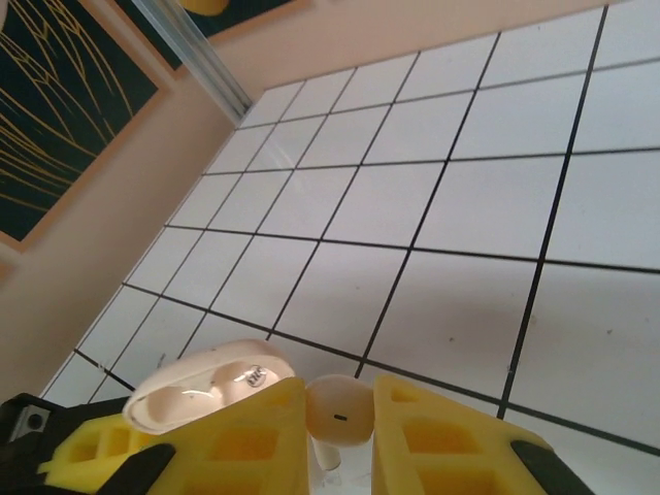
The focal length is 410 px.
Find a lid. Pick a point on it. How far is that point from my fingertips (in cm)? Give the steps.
Where the fingertips would meet: pixel (338, 402), depth ≈ 9.3 cm
Lid: pixel (207, 381), depth ≈ 12.1 cm
Ahead = object depth − fingertip depth = 12.1 − 9.3 = 2.8 cm
Right of the fingertips ≈ -3.8 cm
Down from the fingertips ≈ 0.4 cm
Distance = √(ahead² + right² + down²) = √(2.8² + (-3.8)² + 0.4²) = 4.7 cm
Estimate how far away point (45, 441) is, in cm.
14.0
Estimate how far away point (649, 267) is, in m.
0.238
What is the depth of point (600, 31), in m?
0.375
